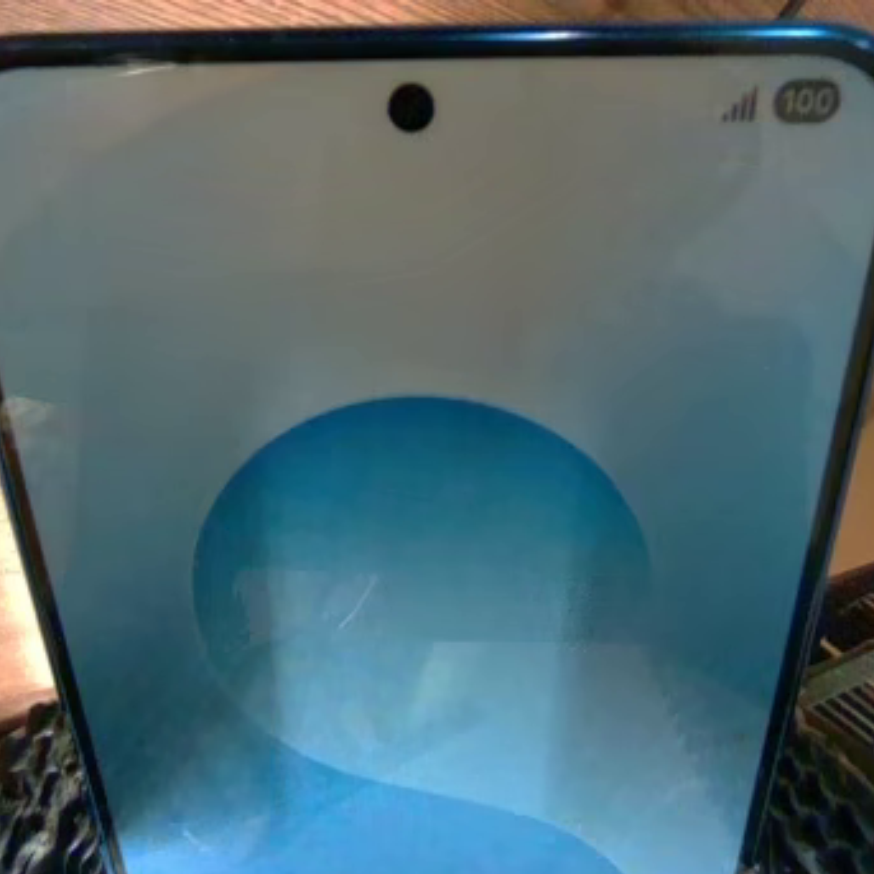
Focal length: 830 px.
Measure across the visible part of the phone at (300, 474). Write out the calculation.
Real size ≈ 7.9 cm
Opposite edges: (4, 478), (845, 469)
Size in the image = sqrt((845 - 4)^2 + (478 - 469)^2) = 841 px
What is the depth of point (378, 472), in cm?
7.8
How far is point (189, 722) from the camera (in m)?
0.090
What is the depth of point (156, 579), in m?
0.082
